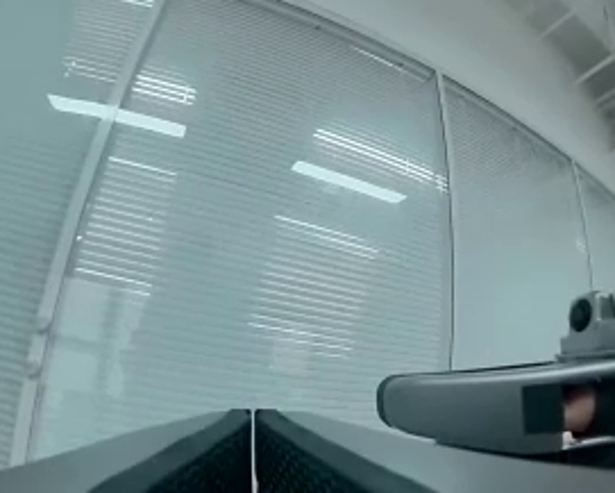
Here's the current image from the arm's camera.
So how far is point (x=94, y=160) from the blinds at pixel (x=198, y=260) (mm)?
=> About 345 millimeters
So how far is point (x=502, y=266) from point (x=396, y=289) (mm)?
=> About 544 millimeters
So how far is point (x=509, y=173) from point (x=57, y=180) (mm)?
=> About 1638 millimeters
So how far is point (x=302, y=105) from point (x=17, y=210) (mm)?
=> About 827 millimeters
Which of the blinds at pixel (x=198, y=260) and point (x=509, y=173) is at the front, depth-wise?
=> The blinds at pixel (x=198, y=260)
How far is point (x=502, y=266) beyond point (x=17, y=210) as seen from the camera (mm)?
=> About 656 millimeters
Could you figure out which of point (x=396, y=289) and point (x=57, y=180) is farther away?
=> Point (x=396, y=289)
Can you tell how far point (x=302, y=105) is from the camera (mm)?
=> About 1002 millimeters
